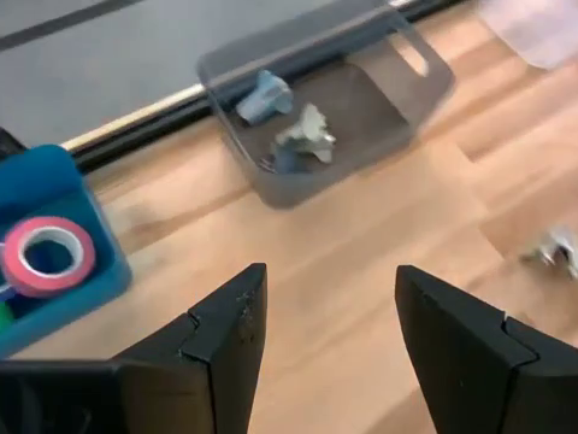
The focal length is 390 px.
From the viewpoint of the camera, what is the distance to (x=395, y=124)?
16.31 inches

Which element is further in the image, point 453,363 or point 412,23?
point 412,23

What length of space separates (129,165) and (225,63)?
5.33 inches

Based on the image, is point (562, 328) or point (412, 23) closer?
point (562, 328)

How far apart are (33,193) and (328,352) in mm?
288

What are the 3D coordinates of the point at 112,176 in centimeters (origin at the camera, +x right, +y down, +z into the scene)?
(-17.0, -3.9, 37.7)

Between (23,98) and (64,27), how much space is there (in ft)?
1.198

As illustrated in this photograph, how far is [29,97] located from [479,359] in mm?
1749

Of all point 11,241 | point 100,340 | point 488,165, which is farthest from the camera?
point 488,165

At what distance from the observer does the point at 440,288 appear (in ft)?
0.283

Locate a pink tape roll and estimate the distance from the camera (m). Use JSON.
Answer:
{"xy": [48, 256], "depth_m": 0.327}

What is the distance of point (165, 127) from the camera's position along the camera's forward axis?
15.36 inches

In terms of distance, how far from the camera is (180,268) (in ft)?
1.132

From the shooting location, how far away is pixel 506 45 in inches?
18.43

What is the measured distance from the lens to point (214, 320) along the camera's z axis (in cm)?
7.2

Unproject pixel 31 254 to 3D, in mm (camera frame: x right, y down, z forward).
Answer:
(-211, 31, 321)

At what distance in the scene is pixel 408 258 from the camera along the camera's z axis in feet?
1.171

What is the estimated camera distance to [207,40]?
157.9 cm
